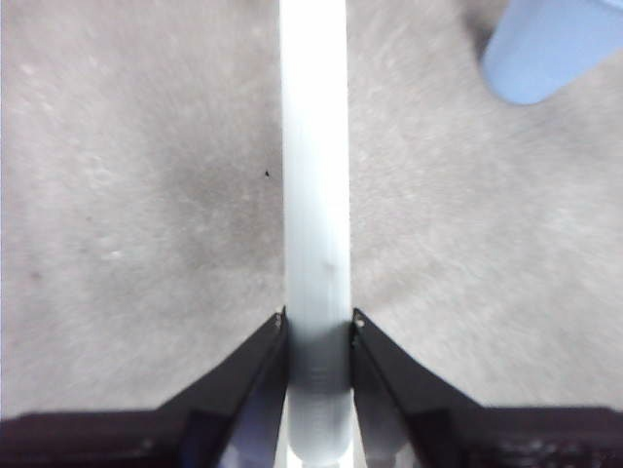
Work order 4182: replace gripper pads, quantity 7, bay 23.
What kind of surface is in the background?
A grey, concrete-like surface
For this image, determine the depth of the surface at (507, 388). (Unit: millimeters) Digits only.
267
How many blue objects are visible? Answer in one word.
One
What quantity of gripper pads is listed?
The work order lists 7 gripper pads.
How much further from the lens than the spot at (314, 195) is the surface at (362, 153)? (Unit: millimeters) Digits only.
184
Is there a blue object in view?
Yes, part of a blue object is in the top right corner.
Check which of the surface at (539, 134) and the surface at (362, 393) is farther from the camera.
surface at (539, 134)
